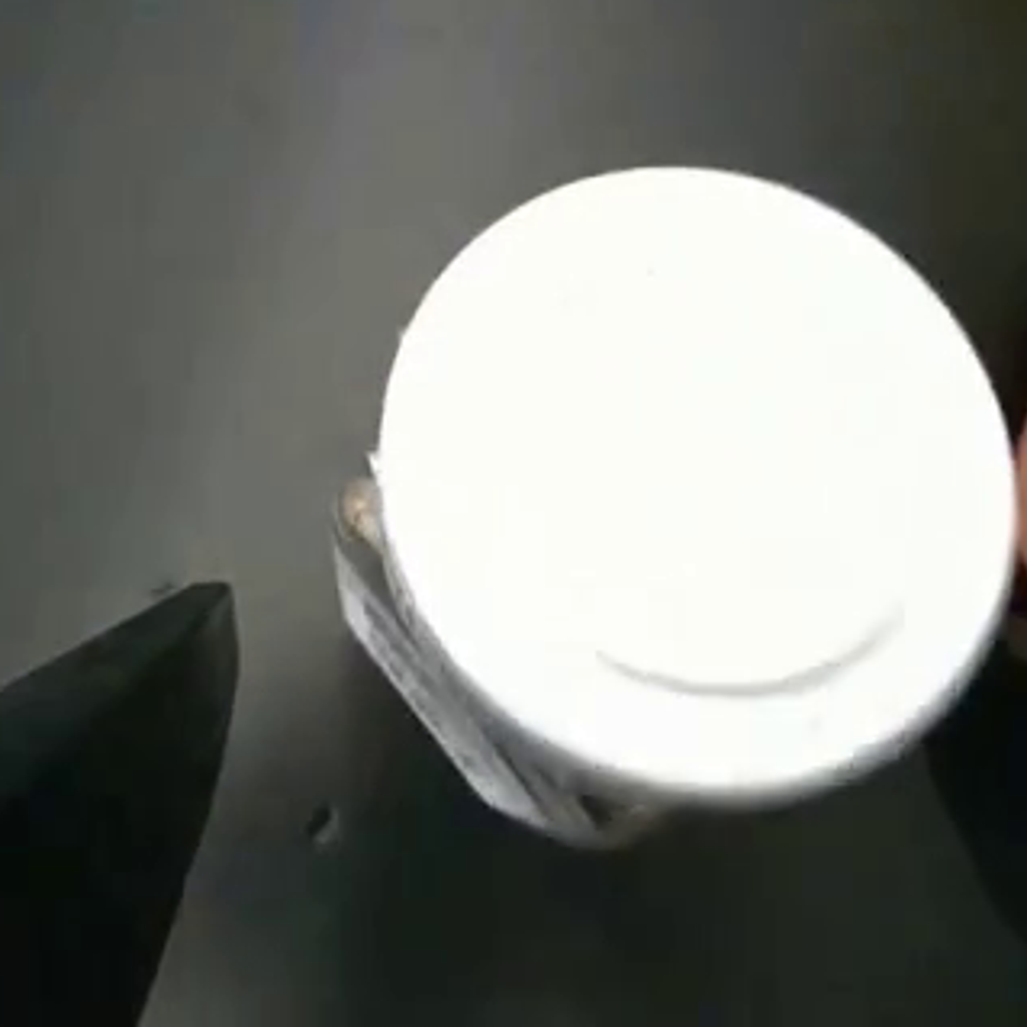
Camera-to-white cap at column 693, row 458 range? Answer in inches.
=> 3.1
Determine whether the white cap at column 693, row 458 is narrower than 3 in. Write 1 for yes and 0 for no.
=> 1
